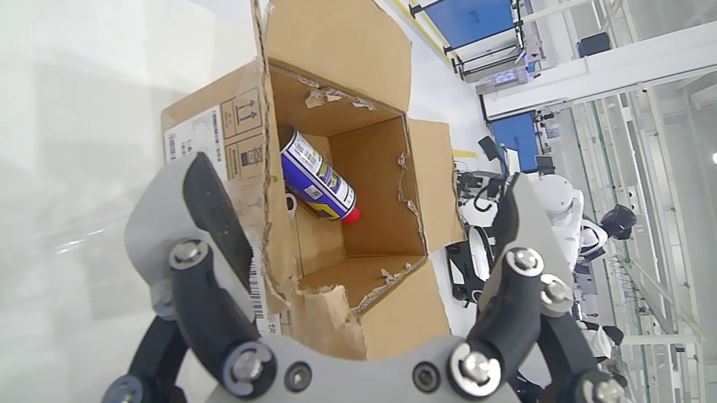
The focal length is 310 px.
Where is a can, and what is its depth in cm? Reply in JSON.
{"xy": [317, 177], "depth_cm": 42.8}
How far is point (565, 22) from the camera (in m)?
4.96
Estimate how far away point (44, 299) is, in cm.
21.6
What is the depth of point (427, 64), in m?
3.82
